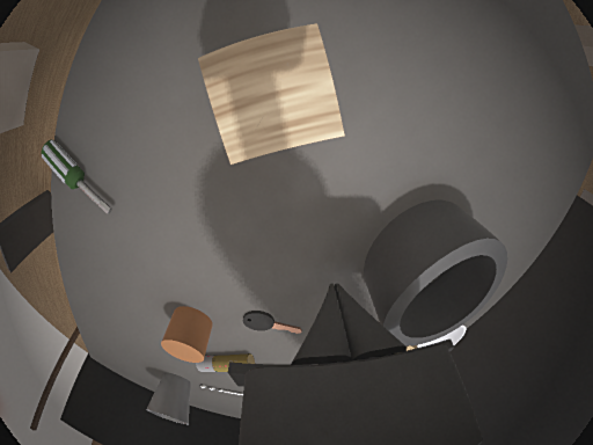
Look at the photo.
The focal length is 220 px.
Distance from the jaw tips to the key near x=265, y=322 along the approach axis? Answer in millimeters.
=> 18 mm
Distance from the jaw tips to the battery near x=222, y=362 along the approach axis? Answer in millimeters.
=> 6 mm
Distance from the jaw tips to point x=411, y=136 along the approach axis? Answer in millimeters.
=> 23 mm
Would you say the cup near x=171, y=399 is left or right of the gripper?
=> left
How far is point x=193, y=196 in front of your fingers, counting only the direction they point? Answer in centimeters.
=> 2.2 cm
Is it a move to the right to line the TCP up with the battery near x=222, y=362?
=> no
